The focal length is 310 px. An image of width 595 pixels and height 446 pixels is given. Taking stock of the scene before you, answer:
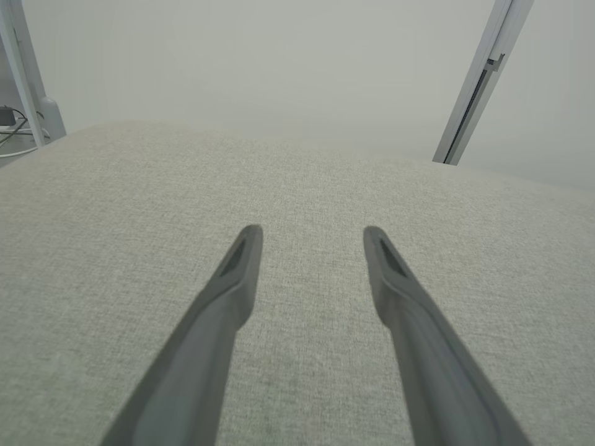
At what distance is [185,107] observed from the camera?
742 millimetres

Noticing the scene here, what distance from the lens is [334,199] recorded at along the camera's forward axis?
29.2 centimetres

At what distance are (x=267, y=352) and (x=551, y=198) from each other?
0.390m

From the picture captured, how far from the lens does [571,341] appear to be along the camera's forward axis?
0.612ft

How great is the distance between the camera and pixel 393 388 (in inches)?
6.20

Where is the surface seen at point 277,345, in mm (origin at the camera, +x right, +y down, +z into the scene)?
(-11, 68, 172)

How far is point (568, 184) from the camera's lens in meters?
0.687

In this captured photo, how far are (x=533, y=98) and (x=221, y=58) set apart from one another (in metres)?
0.679

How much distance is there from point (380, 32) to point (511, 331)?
23.46 inches

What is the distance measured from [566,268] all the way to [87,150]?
48.7 centimetres

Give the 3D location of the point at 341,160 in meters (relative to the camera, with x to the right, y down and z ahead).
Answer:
(0.056, -0.078, 0.376)

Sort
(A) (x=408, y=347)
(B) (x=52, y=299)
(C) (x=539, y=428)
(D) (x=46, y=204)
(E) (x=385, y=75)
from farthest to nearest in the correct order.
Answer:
1. (E) (x=385, y=75)
2. (D) (x=46, y=204)
3. (B) (x=52, y=299)
4. (C) (x=539, y=428)
5. (A) (x=408, y=347)

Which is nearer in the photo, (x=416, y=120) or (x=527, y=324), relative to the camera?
(x=527, y=324)

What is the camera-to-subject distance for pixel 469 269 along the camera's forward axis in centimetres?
23.0

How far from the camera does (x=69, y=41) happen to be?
2.260 feet

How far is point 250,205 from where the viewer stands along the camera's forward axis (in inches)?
10.68

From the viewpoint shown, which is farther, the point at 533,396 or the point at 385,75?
the point at 385,75

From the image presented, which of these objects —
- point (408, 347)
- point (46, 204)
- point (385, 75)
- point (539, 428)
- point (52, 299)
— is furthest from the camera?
point (385, 75)

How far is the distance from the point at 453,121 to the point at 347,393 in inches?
26.74

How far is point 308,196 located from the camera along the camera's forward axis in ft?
0.962

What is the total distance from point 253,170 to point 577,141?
76.4 centimetres

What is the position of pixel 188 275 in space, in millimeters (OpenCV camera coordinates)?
(-71, 35, 204)

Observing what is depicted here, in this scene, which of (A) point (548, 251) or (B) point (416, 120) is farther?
(B) point (416, 120)
